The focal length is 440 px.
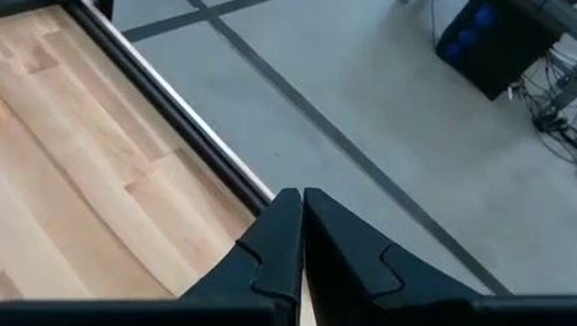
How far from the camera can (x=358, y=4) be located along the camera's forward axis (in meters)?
2.655

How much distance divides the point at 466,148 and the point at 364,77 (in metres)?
0.621

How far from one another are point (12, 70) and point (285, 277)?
547 mm

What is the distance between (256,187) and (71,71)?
0.271m

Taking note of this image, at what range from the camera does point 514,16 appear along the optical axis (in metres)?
2.224

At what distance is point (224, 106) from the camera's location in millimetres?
1762

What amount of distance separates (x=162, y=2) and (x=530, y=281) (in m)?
2.032

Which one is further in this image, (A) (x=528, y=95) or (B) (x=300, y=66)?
(A) (x=528, y=95)

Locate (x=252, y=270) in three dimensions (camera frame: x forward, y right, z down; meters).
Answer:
(0.066, -0.006, 0.016)

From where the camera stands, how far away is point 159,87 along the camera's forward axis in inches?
21.43

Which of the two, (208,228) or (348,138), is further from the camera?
(348,138)

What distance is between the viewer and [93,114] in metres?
0.497

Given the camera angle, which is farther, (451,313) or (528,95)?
(528,95)

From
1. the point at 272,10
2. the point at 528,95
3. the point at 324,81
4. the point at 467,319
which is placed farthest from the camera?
the point at 528,95

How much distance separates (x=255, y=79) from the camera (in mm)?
1922

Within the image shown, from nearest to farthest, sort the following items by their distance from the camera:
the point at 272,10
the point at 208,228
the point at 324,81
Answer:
the point at 208,228
the point at 324,81
the point at 272,10

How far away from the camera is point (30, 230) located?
1.314 ft

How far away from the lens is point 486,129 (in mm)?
2362

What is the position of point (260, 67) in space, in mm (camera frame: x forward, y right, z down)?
(1987, -132, -442)

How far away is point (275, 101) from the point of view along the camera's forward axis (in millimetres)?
1890

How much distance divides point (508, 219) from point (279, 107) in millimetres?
1147

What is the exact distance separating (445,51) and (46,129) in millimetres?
2491

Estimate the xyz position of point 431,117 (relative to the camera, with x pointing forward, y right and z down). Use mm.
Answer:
(2247, 735, -237)
